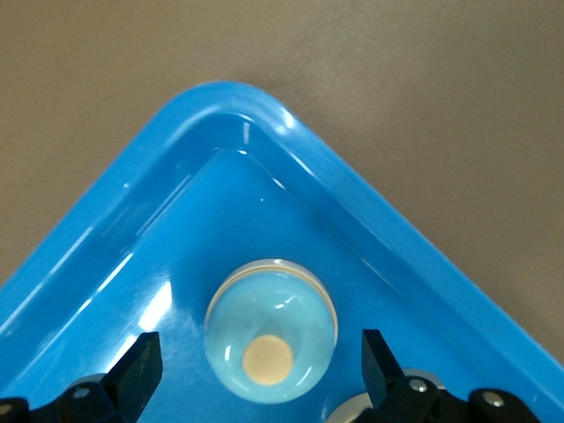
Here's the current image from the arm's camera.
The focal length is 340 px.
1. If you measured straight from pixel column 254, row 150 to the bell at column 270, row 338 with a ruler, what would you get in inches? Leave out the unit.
3.4
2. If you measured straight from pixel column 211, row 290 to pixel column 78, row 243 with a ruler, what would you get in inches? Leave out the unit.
2.6
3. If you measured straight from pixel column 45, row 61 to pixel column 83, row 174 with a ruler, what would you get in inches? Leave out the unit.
2.4
